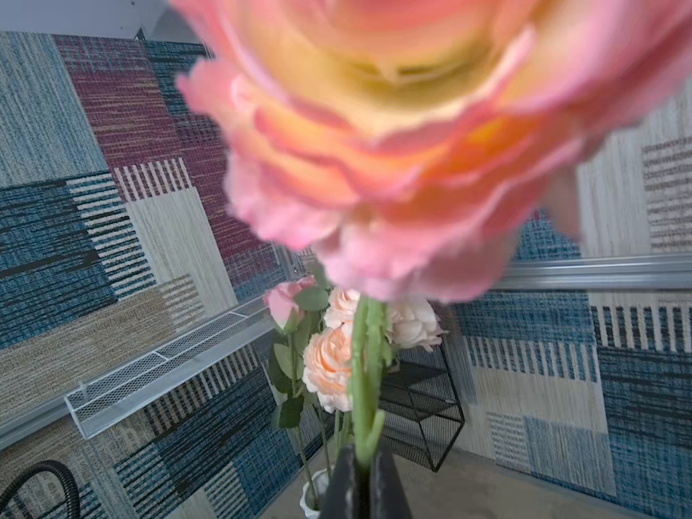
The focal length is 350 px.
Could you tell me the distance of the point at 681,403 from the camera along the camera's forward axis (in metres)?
0.440

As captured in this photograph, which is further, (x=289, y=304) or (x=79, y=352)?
(x=79, y=352)

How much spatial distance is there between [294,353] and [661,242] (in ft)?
1.494

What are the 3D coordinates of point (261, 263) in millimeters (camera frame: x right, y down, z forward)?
(-206, 11, 873)

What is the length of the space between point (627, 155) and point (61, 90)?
0.858m

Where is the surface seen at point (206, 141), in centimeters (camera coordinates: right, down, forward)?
(-30.7, -24.3, 79.8)

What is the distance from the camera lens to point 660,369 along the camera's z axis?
446 mm

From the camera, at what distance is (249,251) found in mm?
853

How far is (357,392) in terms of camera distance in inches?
3.58

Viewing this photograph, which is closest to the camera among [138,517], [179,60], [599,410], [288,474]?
[599,410]

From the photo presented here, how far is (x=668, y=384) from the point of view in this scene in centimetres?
44.4

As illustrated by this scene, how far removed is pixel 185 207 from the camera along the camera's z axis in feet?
2.486

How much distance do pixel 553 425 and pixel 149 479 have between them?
74.9 cm

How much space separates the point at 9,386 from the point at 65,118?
0.418 metres

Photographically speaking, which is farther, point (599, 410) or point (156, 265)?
point (156, 265)

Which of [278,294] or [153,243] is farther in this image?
[153,243]

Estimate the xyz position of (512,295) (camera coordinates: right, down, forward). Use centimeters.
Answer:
(27.2, 5.6, 55.5)

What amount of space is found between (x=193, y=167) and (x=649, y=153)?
0.778 meters

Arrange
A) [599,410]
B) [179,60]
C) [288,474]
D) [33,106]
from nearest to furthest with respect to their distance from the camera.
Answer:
[599,410] → [33,106] → [179,60] → [288,474]

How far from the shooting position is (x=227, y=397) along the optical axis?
0.789 meters

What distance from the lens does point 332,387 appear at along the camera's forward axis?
311 millimetres

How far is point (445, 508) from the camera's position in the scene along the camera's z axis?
23.90 inches

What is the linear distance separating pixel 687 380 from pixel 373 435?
0.567m
